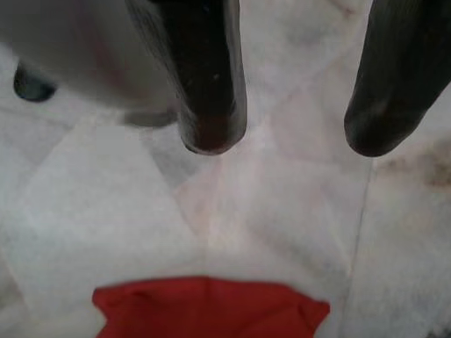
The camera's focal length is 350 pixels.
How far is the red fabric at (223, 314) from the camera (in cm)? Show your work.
Actual size ≈ 35.8 cm
Endpoints: (104, 314), (326, 314)
Size in pixels = 326 - 104 = 222 px
Distance = focal length · actual size / size in pixels = 350 · 35.8 / 222 = 56.4 cm
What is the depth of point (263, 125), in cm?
61.1
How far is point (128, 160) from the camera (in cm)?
58.5
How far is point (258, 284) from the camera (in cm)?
58.4
